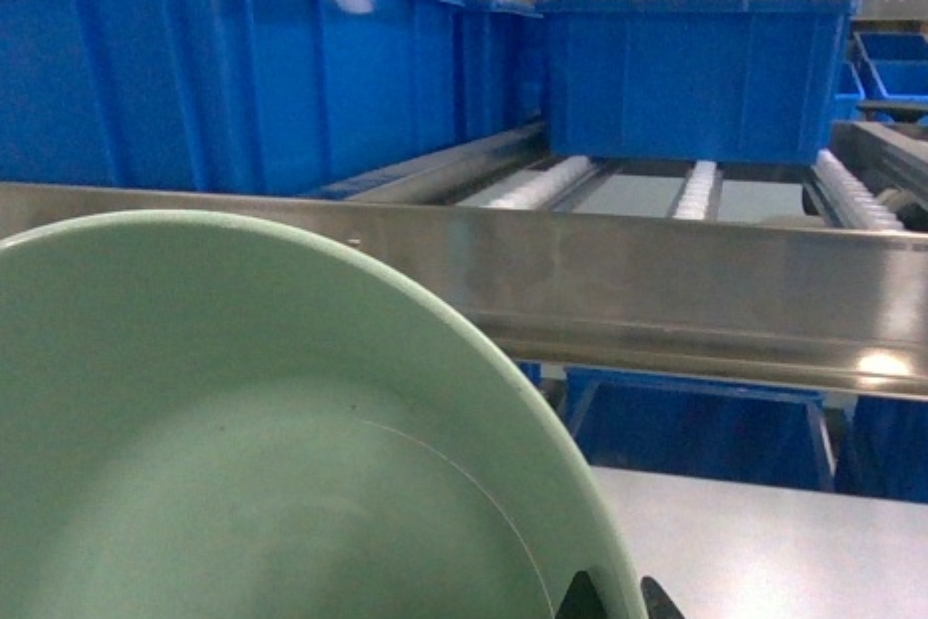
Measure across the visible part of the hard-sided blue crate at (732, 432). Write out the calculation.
True span ≈ 37.1 cm
Edge pixels: (565, 413), (825, 443)
Span in the image = √((825 − 565)² + (443 − 413)²) = 262 px
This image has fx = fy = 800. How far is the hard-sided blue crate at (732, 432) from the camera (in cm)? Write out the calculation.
Distance from the camera = focal length × true span / span in the image = 800 × 37.1 / 262 = 113.3 cm
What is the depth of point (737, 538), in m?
0.53
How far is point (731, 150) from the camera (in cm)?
93.9
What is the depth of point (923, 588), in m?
0.48
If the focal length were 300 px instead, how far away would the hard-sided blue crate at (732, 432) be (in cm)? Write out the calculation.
Distance from the camera = focal length × true span / span in the image = 300 × 37.1 / 262 = 42.5 cm
